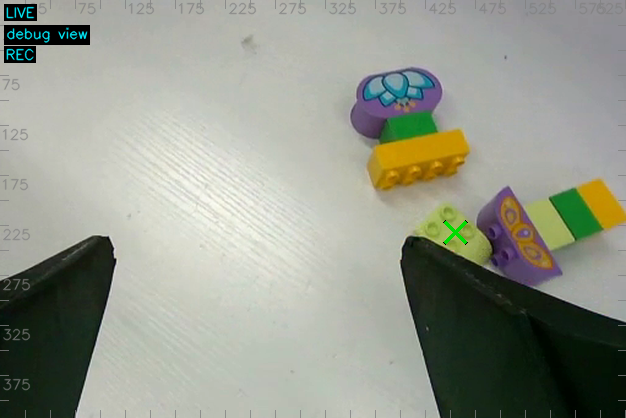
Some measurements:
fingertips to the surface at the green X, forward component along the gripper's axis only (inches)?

about 4.0 inches

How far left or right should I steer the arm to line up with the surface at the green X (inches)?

right 5.2 inches

